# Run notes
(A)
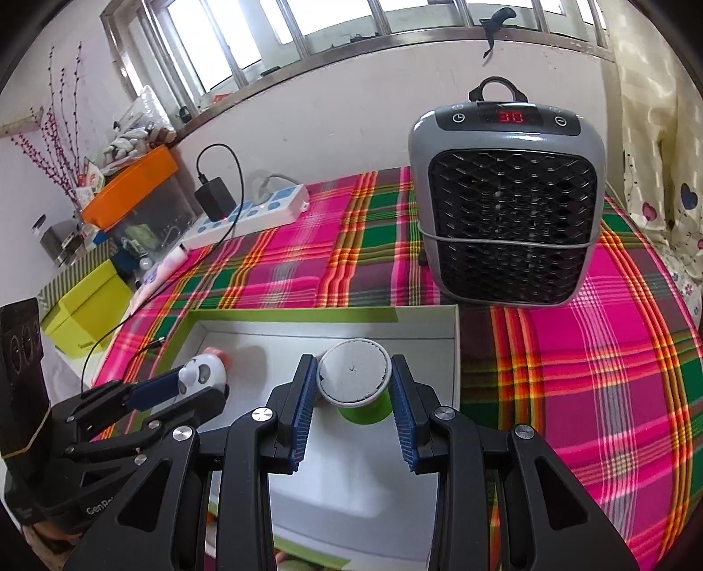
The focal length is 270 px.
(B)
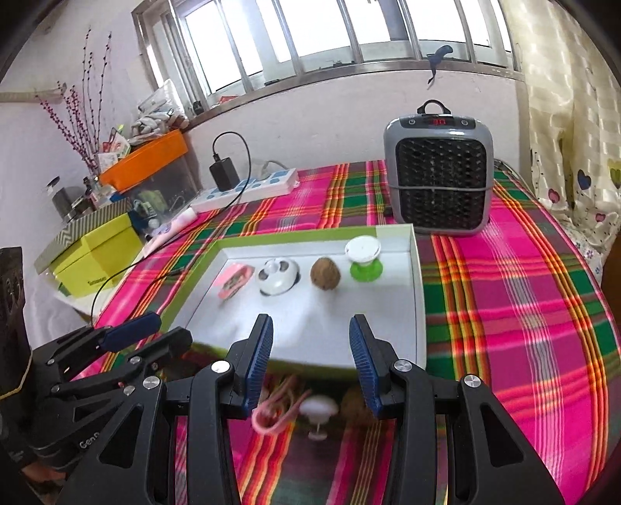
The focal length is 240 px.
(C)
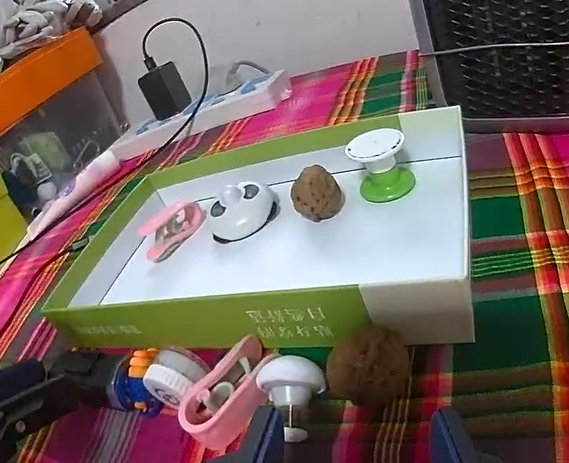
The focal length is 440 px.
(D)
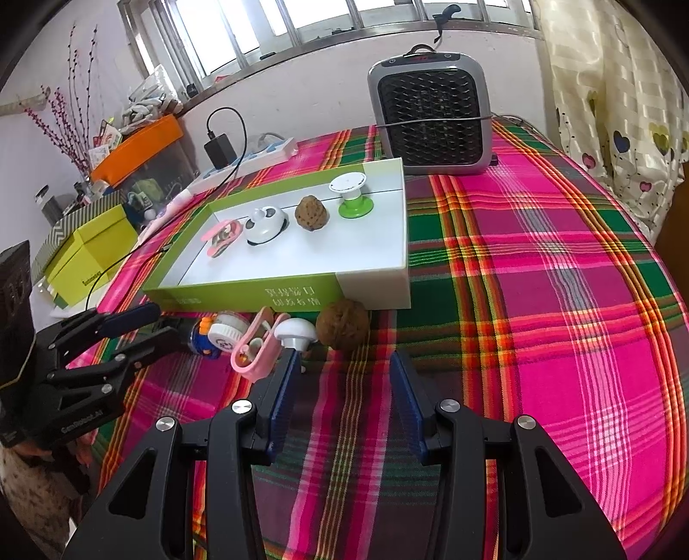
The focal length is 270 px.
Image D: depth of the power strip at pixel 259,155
42.4 cm

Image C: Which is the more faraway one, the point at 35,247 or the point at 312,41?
the point at 312,41

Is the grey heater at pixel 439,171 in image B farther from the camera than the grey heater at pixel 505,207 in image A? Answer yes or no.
yes

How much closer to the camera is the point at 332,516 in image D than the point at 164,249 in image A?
39.7 cm

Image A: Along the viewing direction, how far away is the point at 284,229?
35.0 cm

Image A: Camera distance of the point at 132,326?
33.3 cm

